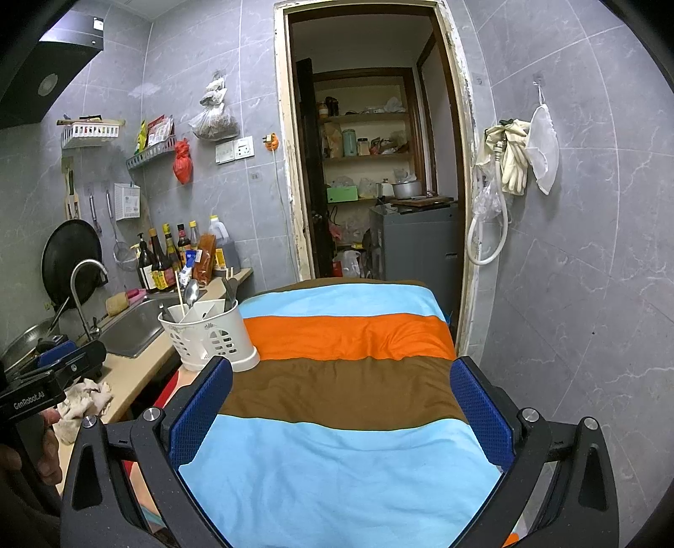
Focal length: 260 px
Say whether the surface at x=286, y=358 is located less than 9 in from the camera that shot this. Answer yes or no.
No.

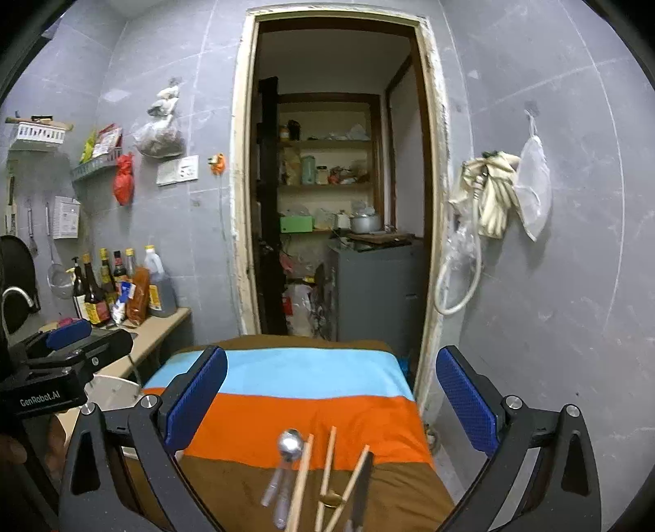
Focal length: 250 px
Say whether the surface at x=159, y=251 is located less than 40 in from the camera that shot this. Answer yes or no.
Yes.

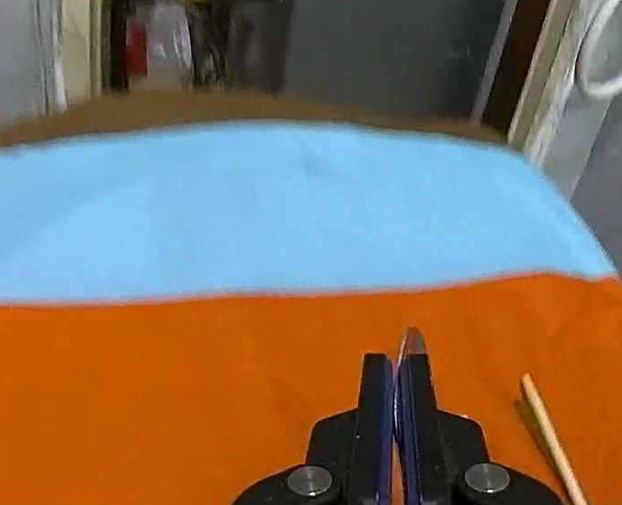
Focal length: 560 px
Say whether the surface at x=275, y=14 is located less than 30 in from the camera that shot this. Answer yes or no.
No.

